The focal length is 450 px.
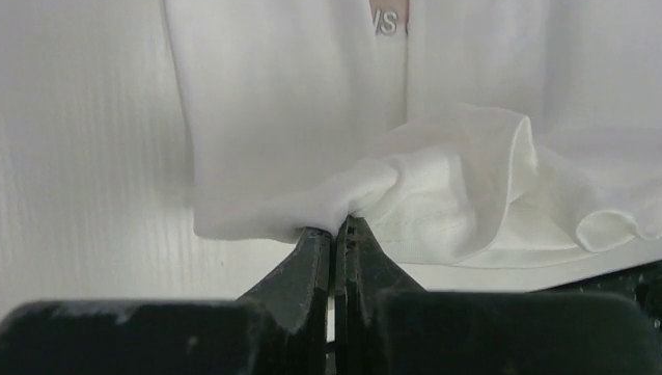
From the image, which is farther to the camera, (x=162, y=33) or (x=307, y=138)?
(x=307, y=138)

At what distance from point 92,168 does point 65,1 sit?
0.228 ft

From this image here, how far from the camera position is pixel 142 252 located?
0.217 metres

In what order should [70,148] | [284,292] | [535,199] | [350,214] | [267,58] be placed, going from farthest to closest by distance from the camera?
[267,58]
[70,148]
[535,199]
[350,214]
[284,292]

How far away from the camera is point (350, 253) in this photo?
10.4 cm

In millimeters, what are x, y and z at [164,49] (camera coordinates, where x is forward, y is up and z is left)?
(200, 62, 74)

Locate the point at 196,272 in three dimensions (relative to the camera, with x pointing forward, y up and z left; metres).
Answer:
(0.230, -0.043, 0.068)

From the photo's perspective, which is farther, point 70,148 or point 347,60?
point 347,60

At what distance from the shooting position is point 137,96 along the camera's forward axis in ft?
0.656

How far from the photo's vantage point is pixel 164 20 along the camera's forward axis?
19.7cm

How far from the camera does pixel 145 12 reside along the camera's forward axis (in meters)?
0.193

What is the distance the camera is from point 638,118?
349 millimetres

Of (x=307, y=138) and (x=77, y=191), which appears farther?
(x=307, y=138)

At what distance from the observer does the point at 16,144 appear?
7.34 inches

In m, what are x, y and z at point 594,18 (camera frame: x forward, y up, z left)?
(0.303, 0.120, -0.186)

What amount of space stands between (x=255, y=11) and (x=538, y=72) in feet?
0.636

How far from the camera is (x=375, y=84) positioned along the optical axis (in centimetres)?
24.4

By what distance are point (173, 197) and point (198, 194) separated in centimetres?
1.1

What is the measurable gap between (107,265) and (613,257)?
38.5cm

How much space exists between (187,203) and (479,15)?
0.645 feet

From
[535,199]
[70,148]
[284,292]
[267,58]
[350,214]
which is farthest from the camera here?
[267,58]

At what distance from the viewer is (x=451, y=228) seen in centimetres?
15.5

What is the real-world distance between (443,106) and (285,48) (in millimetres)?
104
